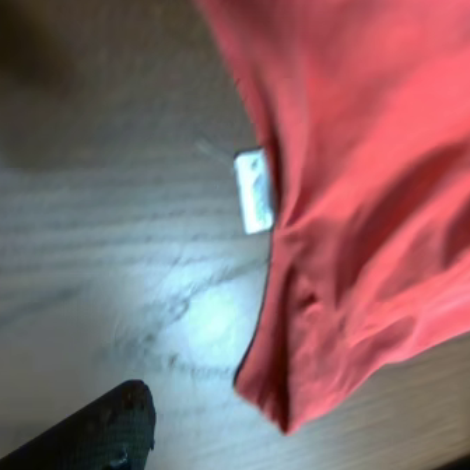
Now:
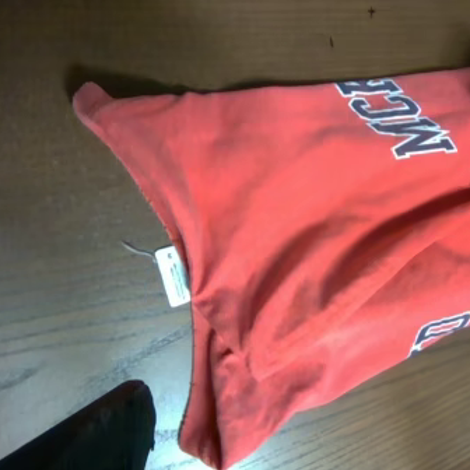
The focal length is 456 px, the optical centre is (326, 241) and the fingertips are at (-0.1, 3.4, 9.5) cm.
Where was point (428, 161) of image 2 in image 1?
out of view
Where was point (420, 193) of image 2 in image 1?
out of view
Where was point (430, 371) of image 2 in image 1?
out of view
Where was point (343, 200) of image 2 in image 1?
out of view
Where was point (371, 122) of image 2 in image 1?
out of view
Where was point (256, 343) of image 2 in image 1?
[356, 302]
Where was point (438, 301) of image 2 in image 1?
out of view
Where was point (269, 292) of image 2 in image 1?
[381, 236]
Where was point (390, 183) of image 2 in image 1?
out of view
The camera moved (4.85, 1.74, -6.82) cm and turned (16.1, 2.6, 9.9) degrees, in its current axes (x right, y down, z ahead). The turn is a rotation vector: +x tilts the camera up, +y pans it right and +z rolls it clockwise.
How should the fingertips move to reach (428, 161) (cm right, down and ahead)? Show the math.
In image 1: out of view, so can't triangulate
Depth by eye ≈ 29.7 cm
Right of the camera = (x - centre x) · depth / focal length = (428 - 326) · 29.7 / 456 = 6.6 cm
Down from the camera = (y - centre y) · depth / focal length = (161 - 241) · 29.7 / 456 = -5.2 cm
From the fingertips = (right, down, depth) - fingertips = (6.6, -5.2, 29.7) - (-0.1, 3.4, 9.5) = (6.7, -8.6, 20.2) cm
Between the fingers? no
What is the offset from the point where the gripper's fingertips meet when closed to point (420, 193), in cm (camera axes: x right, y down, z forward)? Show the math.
In image 1: out of view, so can't triangulate
Depth by eye ≈ 29.7 cm
Right of the camera = (x - centre x) · depth / focal length = (420 - 326) · 29.7 / 456 = 6.1 cm
Down from the camera = (y - centre y) · depth / focal length = (193 - 241) · 29.7 / 456 = -3.1 cm
From the fingertips = (right, down, depth) - fingertips = (6.1, -3.1, 29.7) - (-0.1, 3.4, 9.5) = (6.2, -6.5, 20.2) cm
Between the fingers? no
